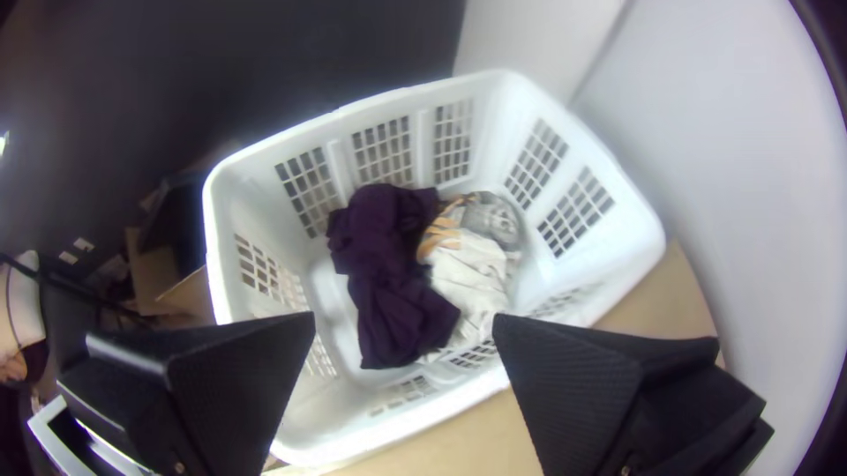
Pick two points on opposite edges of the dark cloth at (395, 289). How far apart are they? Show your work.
True span ≈ 29.9 cm
Opposite edges: (376, 184), (409, 363)
Span in pixels = √((409 − 376)² + (363 − 184)²) = 182 px
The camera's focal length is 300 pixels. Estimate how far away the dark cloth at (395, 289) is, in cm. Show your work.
Distance = focal length × true span / span in pixels = 300 × 29.9 / 182 = 49.3 cm
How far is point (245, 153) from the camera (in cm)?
37.6
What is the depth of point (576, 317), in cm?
27.1
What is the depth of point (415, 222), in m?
0.541
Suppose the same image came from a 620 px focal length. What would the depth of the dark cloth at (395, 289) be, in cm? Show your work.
Distance = focal length × true span / span in pixels = 620 × 29.9 / 182 = 101.9 cm
